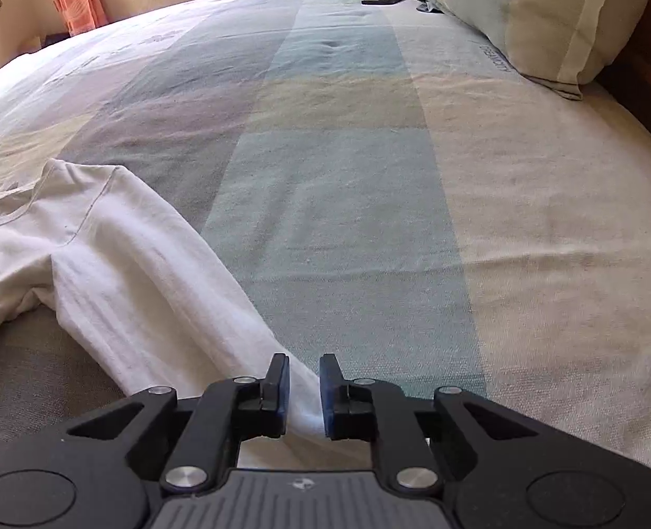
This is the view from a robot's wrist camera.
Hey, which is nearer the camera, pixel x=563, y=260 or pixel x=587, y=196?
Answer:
Pixel x=563, y=260.
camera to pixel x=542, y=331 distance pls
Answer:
Approx. 18.9 cm.
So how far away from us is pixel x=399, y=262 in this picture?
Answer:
Approx. 23.3 cm.
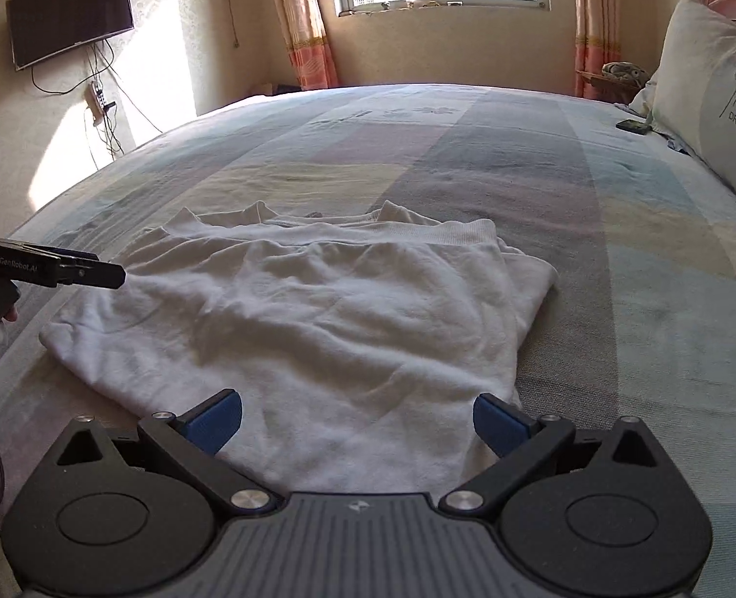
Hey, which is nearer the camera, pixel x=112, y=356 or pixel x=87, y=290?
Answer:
Pixel x=112, y=356.
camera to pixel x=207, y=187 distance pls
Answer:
Approx. 51.6 cm.
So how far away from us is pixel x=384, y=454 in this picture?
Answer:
Approx. 16.7 cm.
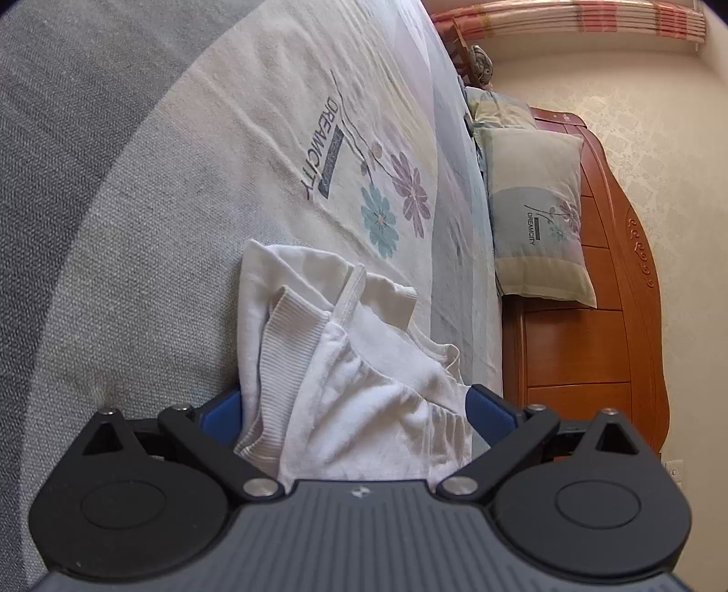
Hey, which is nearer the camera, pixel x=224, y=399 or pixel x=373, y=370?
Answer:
Pixel x=224, y=399.
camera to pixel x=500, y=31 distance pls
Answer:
Approx. 155.0 cm.
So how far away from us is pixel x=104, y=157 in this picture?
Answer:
Approx. 8.5 cm.
